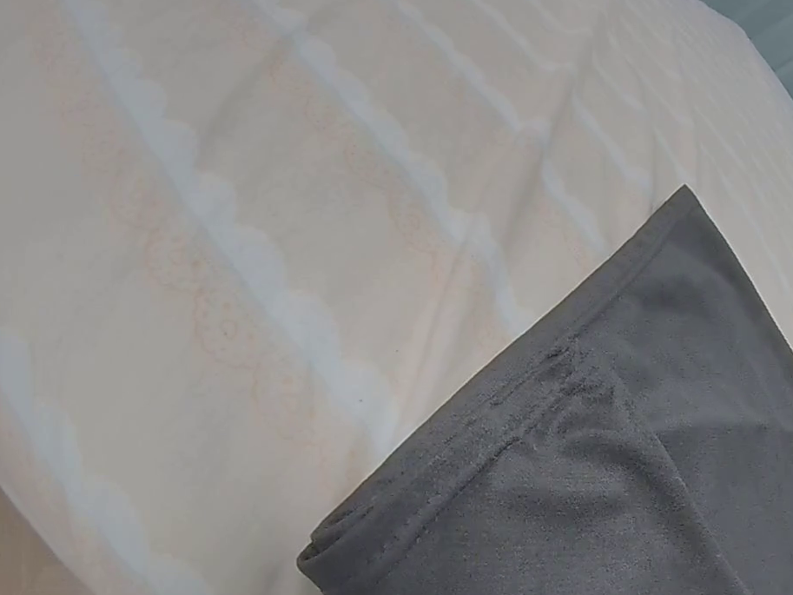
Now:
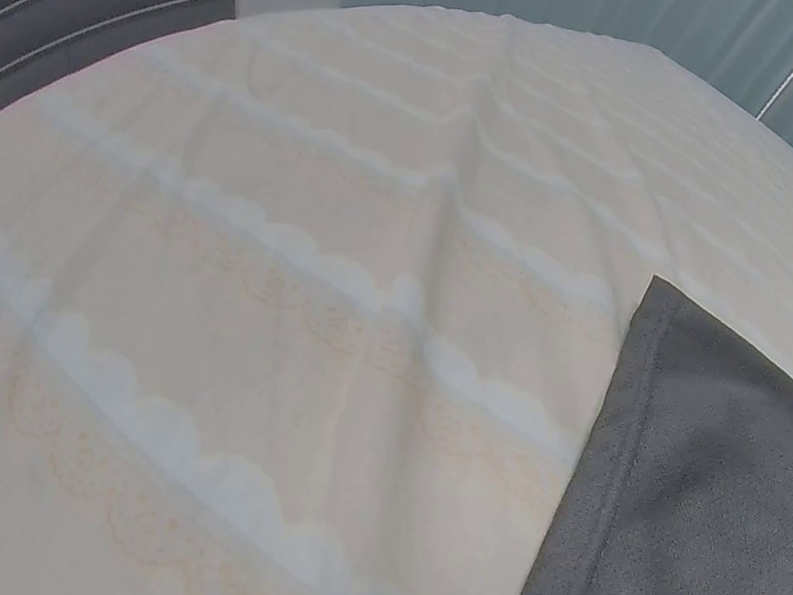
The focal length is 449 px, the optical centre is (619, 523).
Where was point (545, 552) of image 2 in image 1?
[583, 286]
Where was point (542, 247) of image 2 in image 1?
[616, 141]
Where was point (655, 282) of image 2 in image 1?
[683, 188]
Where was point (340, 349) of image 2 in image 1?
[493, 139]
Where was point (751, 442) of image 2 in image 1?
[715, 306]
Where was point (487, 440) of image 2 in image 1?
[564, 223]
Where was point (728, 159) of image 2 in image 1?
[766, 141]
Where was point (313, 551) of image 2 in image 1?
[462, 223]
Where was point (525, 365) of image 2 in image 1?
[592, 198]
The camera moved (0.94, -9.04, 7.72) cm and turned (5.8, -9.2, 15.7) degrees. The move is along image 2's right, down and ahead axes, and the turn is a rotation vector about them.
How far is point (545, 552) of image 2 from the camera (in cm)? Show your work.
In image 1: (583, 286)
Lens distortion: too large to triangulate
Depth: about 12.2 cm
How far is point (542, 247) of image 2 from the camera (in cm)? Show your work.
In image 1: (616, 141)
Lens distortion: too large to triangulate
Depth: about 18.3 cm
